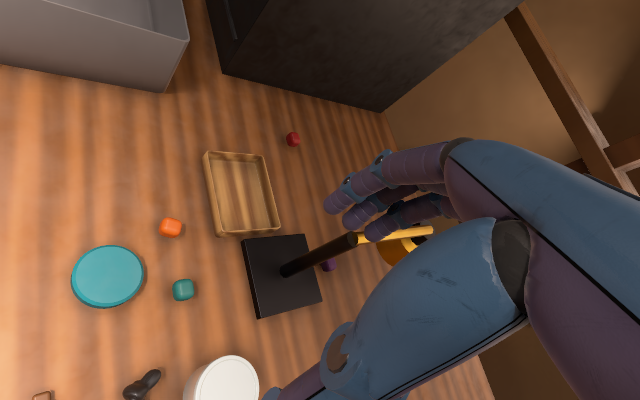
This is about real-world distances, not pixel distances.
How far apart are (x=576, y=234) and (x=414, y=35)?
0.938 metres

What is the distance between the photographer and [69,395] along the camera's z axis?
0.434 metres

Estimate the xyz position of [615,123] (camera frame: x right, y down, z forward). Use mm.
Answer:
(1098, -284, 1277)

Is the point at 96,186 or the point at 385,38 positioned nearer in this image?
the point at 96,186

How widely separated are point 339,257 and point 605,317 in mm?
768

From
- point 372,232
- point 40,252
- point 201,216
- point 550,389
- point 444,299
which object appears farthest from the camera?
point 550,389

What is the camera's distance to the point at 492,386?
1.617 meters

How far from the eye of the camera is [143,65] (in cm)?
61.2

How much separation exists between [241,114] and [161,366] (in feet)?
1.774

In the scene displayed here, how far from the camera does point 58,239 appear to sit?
0.493 m

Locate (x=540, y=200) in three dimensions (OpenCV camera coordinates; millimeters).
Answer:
(51, 0, 79)

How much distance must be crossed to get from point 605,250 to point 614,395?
24 millimetres

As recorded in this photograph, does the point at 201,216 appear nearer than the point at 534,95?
Yes

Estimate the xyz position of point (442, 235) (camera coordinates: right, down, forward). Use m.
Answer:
(0.032, 0.009, 0.090)

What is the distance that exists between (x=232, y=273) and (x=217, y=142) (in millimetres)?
282

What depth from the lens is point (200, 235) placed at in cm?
62.6

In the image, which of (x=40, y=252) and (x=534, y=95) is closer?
(x=40, y=252)

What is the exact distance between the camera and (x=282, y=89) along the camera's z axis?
93.8 cm

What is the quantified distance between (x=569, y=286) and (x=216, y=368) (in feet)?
1.679

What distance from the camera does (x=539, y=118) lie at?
57.56 inches

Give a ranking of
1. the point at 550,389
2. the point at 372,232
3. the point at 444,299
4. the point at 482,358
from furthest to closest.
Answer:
the point at 482,358
the point at 550,389
the point at 372,232
the point at 444,299

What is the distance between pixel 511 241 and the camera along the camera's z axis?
79 millimetres

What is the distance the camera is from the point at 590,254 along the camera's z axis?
6.3cm
